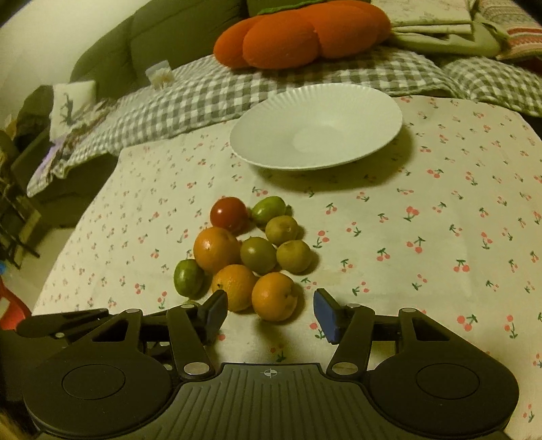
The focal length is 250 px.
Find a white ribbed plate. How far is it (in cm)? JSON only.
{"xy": [318, 126], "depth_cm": 32.1}
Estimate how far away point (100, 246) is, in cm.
31.6
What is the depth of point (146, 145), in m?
0.467
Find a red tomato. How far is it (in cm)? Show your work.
Location: (228, 213)
Opposite edges: (212, 207), (248, 220)
Size in the image = sqrt((248 - 212)^2 + (220 - 207)^2) = 38 px
Real size: about 3.7 cm
Distance from the camera = focal length * real size / size in the image = 250 * 3.7 / 38 = 24.3 cm
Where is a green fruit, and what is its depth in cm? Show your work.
Location: (258, 254)
Opposite edges: (242, 244), (274, 265)
Size in the image = sqrt((274 - 242)^2 + (265 - 244)^2) = 38 px
Real size: about 3.2 cm
Distance from the camera = focal length * real size / size in the image = 250 * 3.2 / 38 = 21.1 cm
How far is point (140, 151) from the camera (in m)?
0.466
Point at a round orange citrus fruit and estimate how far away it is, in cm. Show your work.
Location: (273, 293)
Opposite edges: (274, 272), (274, 321)
Size in the image = 321 - 272 = 49 px
Real size: about 3.4 cm
Distance from the camera = focal length * real size / size in the image = 250 * 3.4 / 49 = 17.3 cm
